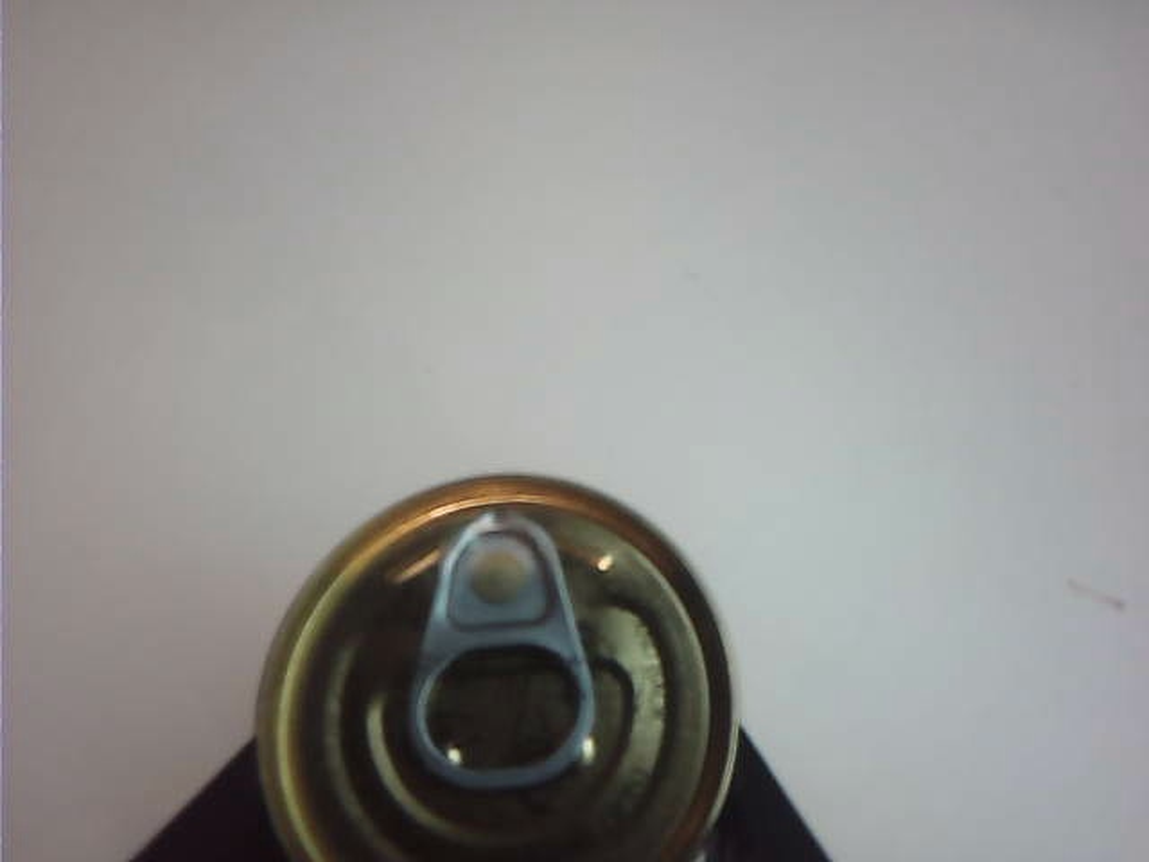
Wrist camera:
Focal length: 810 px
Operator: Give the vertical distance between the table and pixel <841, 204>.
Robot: 0.0 inches
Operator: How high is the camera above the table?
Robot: 7.4 inches
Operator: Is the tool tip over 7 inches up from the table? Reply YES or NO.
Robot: NO
